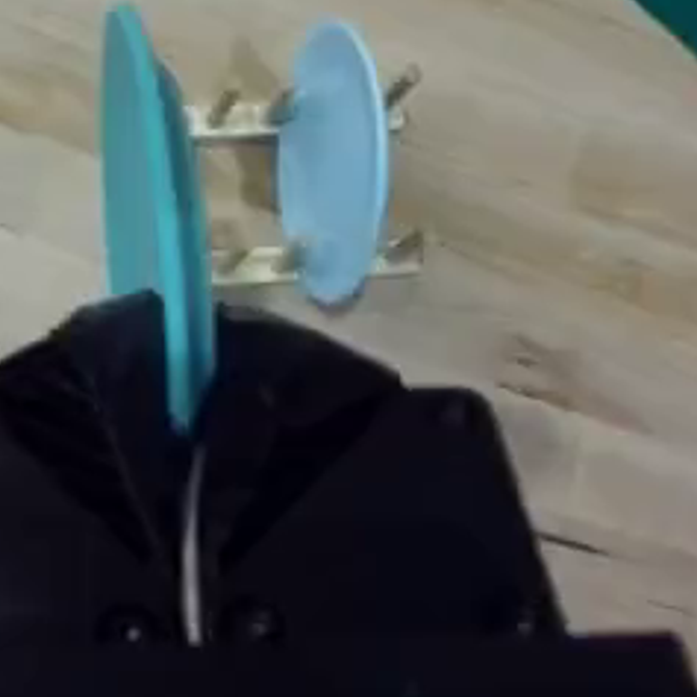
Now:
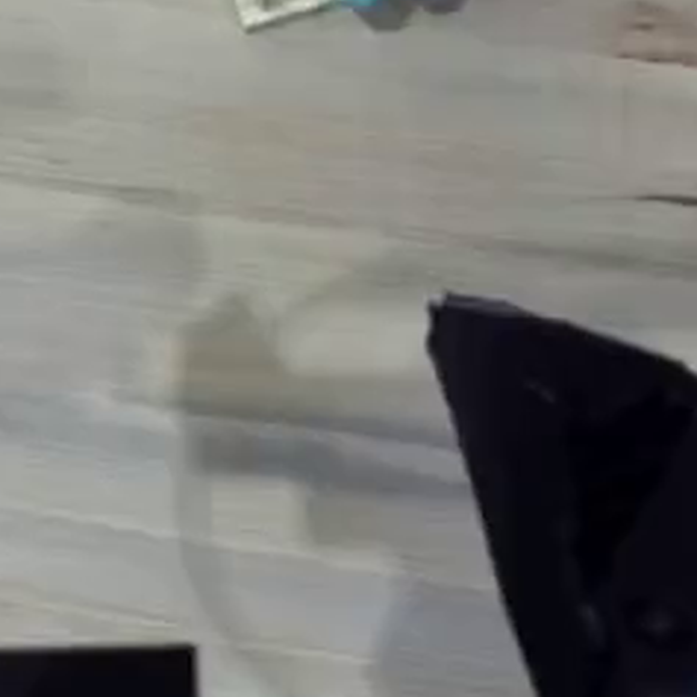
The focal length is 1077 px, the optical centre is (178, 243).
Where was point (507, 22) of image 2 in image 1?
[401, 334]
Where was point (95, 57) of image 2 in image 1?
out of view
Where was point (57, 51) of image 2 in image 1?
out of view
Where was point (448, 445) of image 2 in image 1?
out of view
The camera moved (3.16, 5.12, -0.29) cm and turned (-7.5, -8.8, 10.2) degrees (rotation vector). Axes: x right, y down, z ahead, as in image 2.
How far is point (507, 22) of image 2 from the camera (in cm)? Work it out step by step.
Same point in image 1: (401, 334)
Lens distortion: small
Without the rotation = (401, 334) rotated by (7.5, 8.8, -10.2) degrees = (581, 136)
Parallax in y = 136 − 22 = 114 px
Pixels from centre = 136 − 243 = -107 px
Depth = (focal length × move down − pixels from centre × move ahead) / parallax = (1077 × 5.12 − (-107) × (-0.29)) / 114 = (5514.24 − 31.03) / 114 = 5483.21 / 114 = 48.1 cm
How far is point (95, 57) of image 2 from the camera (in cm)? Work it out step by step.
Same point in image 1: out of view, so can't triangulate
Estimated depth ≈ 49.1 cm
